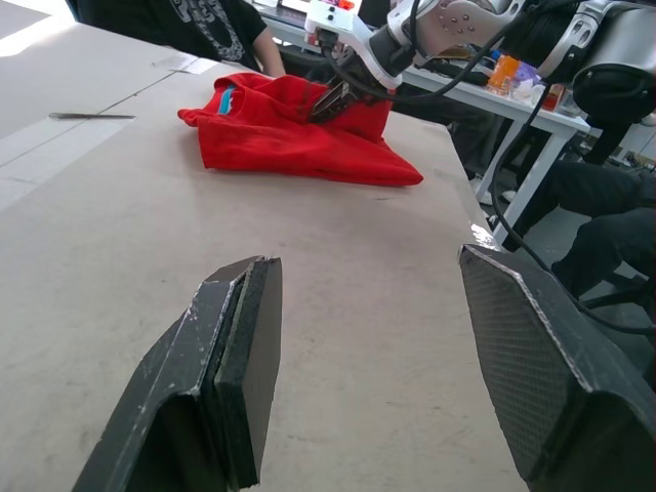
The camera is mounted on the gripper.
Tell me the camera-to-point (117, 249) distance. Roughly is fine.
243 mm
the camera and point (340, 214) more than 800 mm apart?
No
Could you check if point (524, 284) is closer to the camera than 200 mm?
Yes
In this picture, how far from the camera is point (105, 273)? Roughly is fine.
225 mm
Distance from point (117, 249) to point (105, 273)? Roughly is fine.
22 mm
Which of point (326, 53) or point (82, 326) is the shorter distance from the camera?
Point (82, 326)
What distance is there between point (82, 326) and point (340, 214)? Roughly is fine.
208 mm
